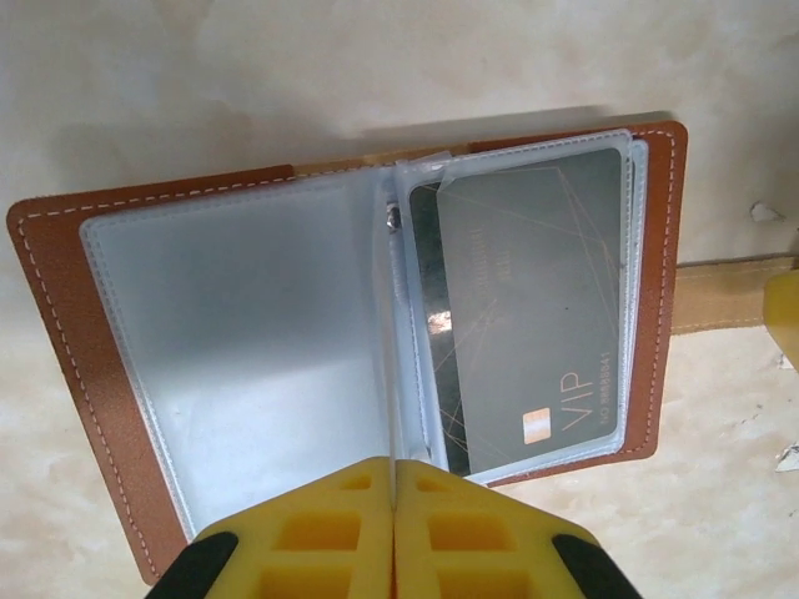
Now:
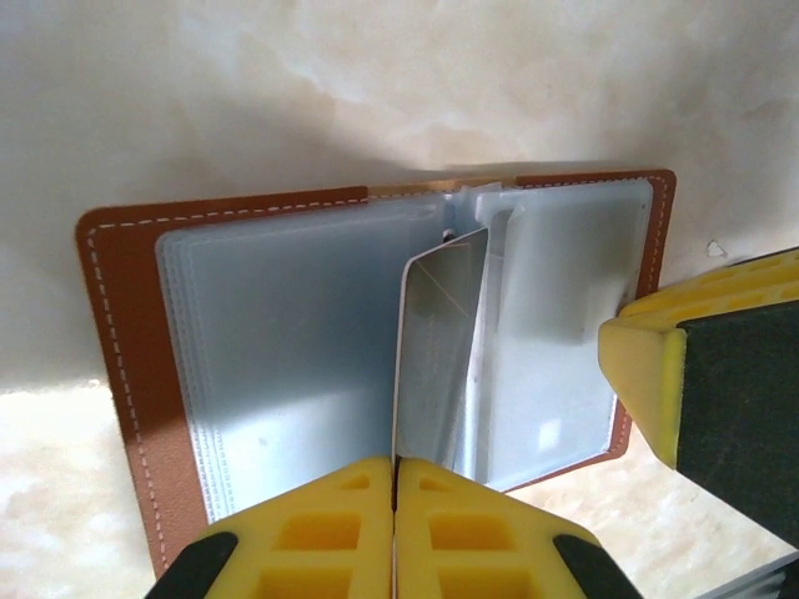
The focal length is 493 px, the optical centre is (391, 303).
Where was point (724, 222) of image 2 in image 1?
[772, 178]
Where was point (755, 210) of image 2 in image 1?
out of view
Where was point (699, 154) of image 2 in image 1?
[713, 101]
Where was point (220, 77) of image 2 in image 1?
[146, 113]
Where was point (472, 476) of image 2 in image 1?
[449, 467]
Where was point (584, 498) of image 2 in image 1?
[621, 499]
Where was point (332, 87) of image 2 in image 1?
[247, 104]
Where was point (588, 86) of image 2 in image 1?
[534, 50]
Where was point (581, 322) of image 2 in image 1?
[559, 308]
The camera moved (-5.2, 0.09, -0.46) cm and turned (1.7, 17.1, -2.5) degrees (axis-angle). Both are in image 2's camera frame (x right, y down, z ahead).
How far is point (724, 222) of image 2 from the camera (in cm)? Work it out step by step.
Same point in image 1: (772, 178)
Lens distortion: small
Without the rotation = (772, 178) rotated by (-1.7, -17.1, 2.5) degrees = (579, 223)
Parallax in x = 579 - 724 = -145 px
Pixels from centre = 579 - 391 = 188 px
Depth = (focal length · move right - pixels from centre · move ahead) / parallax = (493 · (-5.2) - 188 · (-0.46)) / (-145) = (-2563.6 - (-86.48)) / (-145) = -2477.12 / (-145) = 17.1 cm
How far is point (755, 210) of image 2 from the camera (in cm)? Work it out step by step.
Same point in image 1: out of view, so can't triangulate
Depth ≈ 17.3 cm
